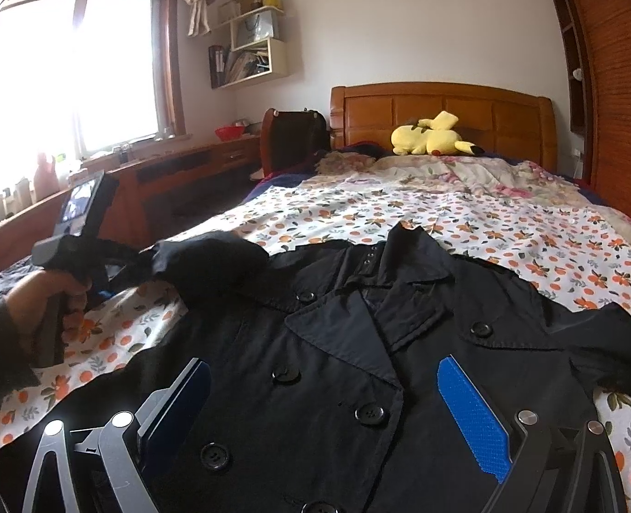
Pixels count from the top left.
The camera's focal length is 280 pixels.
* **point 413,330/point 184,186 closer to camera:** point 413,330
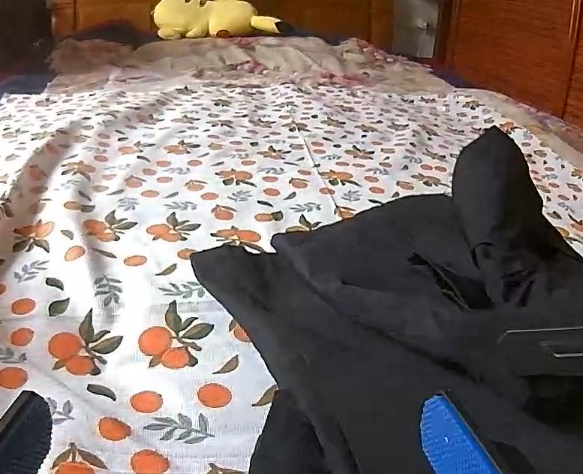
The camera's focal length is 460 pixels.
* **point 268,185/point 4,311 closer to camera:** point 4,311
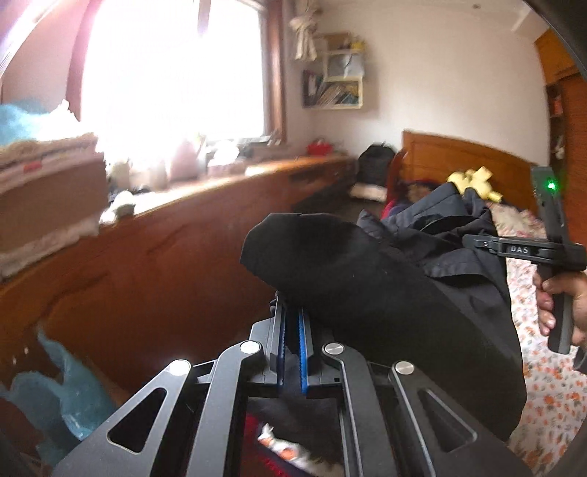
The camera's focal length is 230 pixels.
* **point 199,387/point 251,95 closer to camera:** point 199,387
